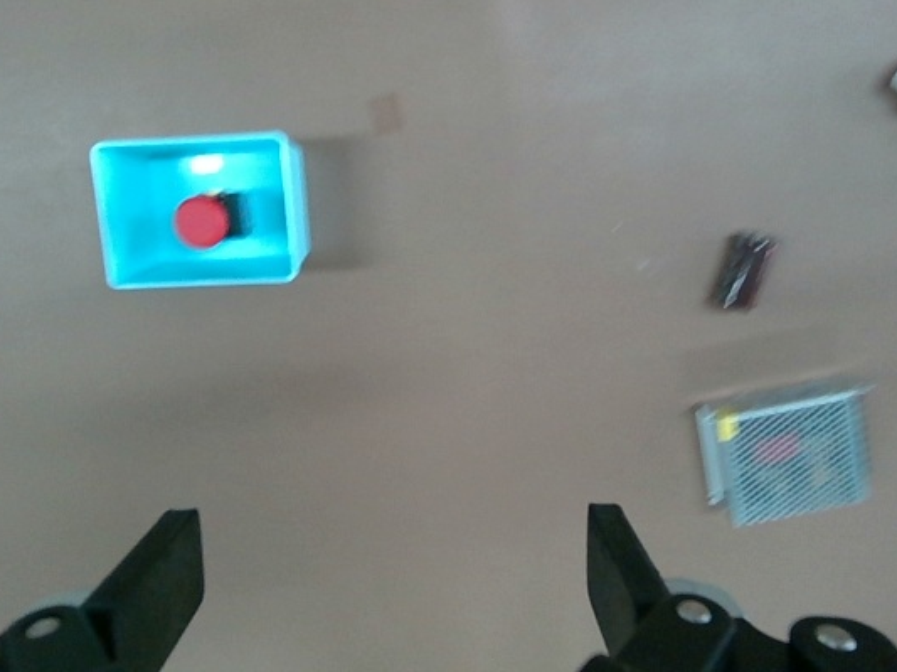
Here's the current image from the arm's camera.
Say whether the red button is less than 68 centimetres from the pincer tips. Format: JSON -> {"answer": true}
